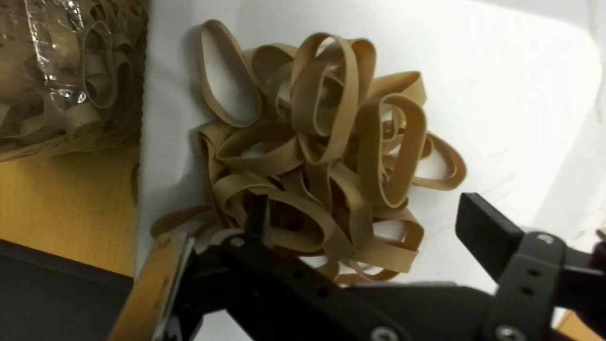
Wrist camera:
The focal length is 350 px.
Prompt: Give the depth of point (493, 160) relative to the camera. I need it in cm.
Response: The depth is 18.8 centimeters.

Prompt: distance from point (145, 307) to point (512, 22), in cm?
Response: Straight line: 18.9 centimeters.

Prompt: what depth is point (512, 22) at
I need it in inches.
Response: Close to 6.5 inches.

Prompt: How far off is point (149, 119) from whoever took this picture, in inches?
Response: Maybe 7.3 inches.

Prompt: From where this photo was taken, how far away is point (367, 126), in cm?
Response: 15.5 centimeters or so.

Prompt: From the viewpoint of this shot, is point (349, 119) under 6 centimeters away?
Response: nope

